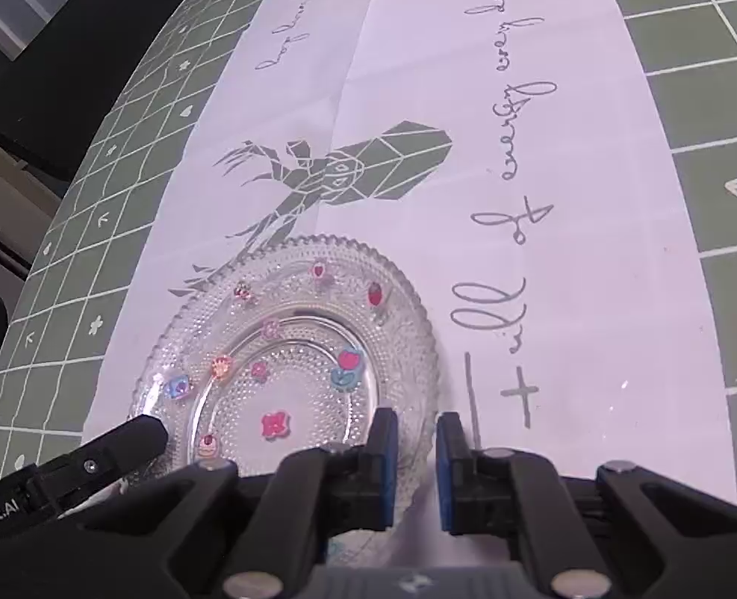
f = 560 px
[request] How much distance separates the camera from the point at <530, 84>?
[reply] 9.4in
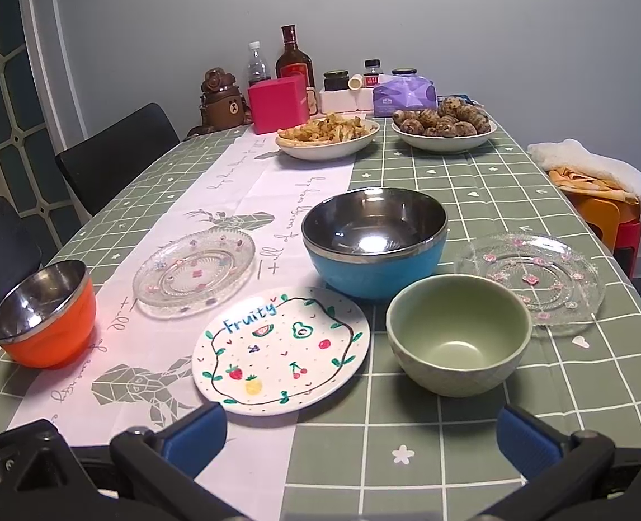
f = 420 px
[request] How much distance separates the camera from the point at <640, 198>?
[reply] 32.4in
